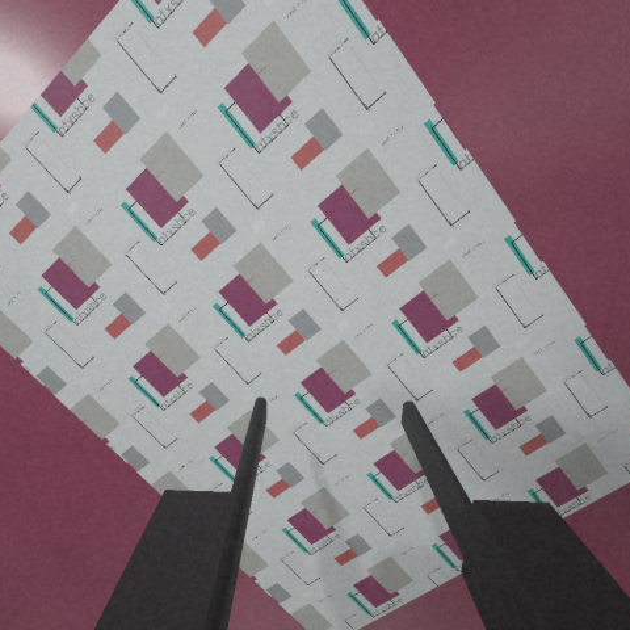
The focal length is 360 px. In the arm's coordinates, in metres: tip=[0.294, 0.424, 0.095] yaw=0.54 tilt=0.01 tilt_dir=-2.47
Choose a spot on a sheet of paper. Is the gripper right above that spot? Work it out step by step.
Sheet of paper: at (288, 281)
Going straight down, the gripper lands at: (326, 349)
Error right in the picture ≈ -0.017 m
Error up in the picture ≈ 0.031 m
Picture right, in the arm's axes = (cos(yaw), sin(yaw)) = (cos(0.54), sin(0.54)) = (0.858, 0.514)
Picture up, in the arm's axes = (-sin(yaw), cos(yaw)) = (-0.514, 0.858)
Move = error right × picture right + error up × picture up = -0.017 × (0.858, 0.514) + 0.031 × (-0.514, 0.858) = (-0.031, 0.018) m
New position = tip + move = (0.294, 0.424) + (-0.031, 0.018) = (0.263, 0.442) m
Distance to move = √((-0.031)² + 0.018²) = 0.036 m
Lined up (within 0.02 m)? 0.036 ≥ 0.02, so no
